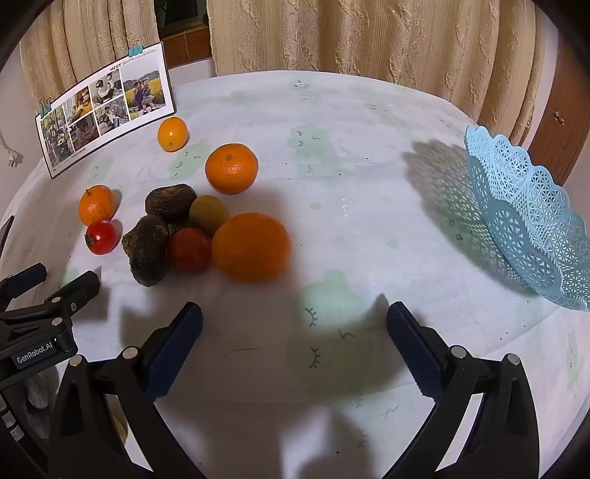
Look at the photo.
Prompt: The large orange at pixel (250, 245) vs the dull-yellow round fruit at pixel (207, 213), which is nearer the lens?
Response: The large orange is closest.

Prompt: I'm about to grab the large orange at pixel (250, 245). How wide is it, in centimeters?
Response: Somewhere near 4.0 centimeters.

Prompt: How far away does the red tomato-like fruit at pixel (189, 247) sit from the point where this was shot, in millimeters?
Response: Maybe 117 millimeters.

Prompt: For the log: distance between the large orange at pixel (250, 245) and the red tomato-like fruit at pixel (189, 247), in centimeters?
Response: Around 3.9 centimeters, point to point.

